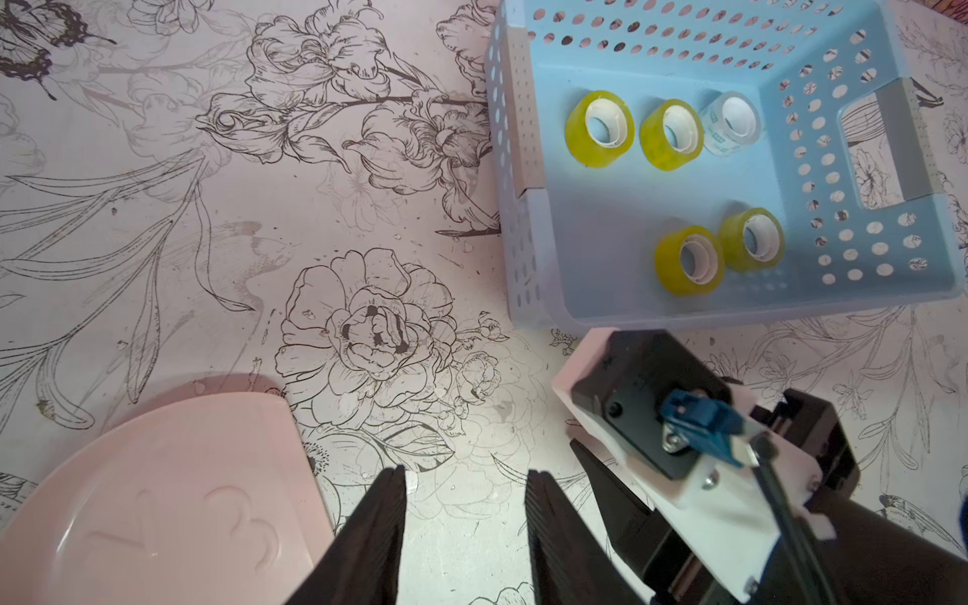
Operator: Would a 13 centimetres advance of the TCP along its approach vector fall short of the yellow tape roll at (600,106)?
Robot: Yes.
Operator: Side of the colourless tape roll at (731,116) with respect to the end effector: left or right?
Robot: right
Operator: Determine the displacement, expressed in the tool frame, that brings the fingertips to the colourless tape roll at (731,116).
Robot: Right: 22.8 centimetres; up: 8.6 centimetres; forward: 26.5 centimetres.
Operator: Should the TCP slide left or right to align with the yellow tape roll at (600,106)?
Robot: right
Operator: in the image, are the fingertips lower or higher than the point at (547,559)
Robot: Higher.
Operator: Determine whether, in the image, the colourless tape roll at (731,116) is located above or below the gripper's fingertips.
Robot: Above.
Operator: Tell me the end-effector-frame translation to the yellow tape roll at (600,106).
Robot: Right: 9.9 centimetres; up: 9.3 centimetres; forward: 22.3 centimetres.
